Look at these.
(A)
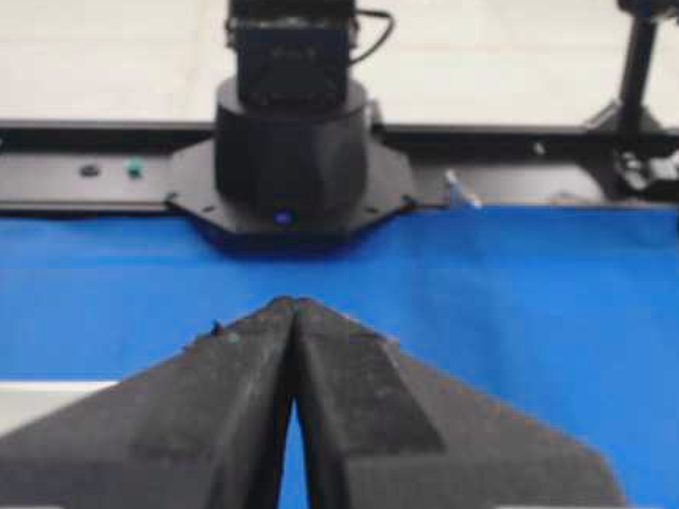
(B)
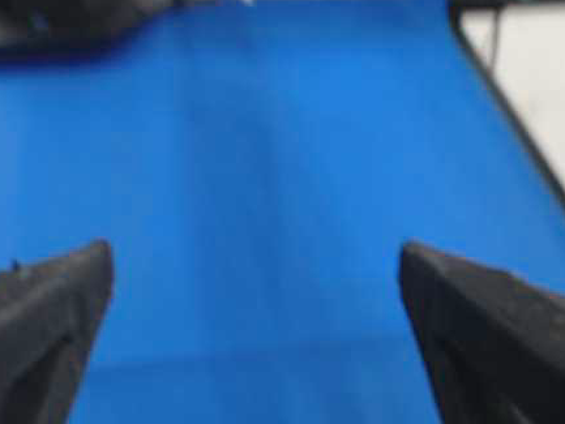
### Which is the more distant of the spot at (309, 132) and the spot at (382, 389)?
The spot at (309, 132).

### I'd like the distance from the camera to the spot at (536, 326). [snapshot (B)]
11.1cm.

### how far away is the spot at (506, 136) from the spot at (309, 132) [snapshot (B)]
13.8cm.

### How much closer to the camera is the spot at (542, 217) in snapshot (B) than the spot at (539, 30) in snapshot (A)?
323.0cm.

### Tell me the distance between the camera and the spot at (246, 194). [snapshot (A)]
78.8cm.

